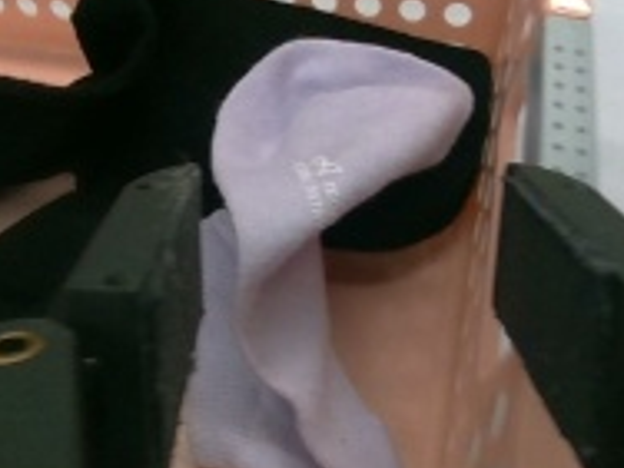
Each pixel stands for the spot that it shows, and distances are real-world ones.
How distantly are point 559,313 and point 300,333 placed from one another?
3.62 inches

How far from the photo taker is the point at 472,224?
22.2cm

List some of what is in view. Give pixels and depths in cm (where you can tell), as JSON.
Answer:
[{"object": "lilac cotton sock", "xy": [307, 270]}, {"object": "black ribbed sock", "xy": [141, 78], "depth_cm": 20.9}]

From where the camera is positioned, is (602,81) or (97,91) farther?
(602,81)

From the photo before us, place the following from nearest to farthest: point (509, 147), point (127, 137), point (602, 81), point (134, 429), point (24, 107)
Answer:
1. point (134, 429)
2. point (509, 147)
3. point (24, 107)
4. point (127, 137)
5. point (602, 81)

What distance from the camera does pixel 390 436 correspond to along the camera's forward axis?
186mm

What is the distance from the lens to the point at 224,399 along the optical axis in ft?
0.588

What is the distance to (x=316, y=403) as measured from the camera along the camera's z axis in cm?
17.0

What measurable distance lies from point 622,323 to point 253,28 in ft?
0.611

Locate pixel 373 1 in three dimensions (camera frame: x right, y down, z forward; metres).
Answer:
(0.020, -0.078, 0.237)

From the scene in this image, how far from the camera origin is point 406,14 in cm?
23.7

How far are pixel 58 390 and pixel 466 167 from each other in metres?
0.170

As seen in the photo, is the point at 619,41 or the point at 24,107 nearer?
the point at 24,107

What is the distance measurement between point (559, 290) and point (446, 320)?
127mm

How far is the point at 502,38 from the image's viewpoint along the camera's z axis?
0.735ft

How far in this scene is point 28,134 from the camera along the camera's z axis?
0.204m

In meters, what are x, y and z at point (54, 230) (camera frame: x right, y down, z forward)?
(-0.081, -0.001, 0.225)

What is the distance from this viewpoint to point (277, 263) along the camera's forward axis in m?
0.156
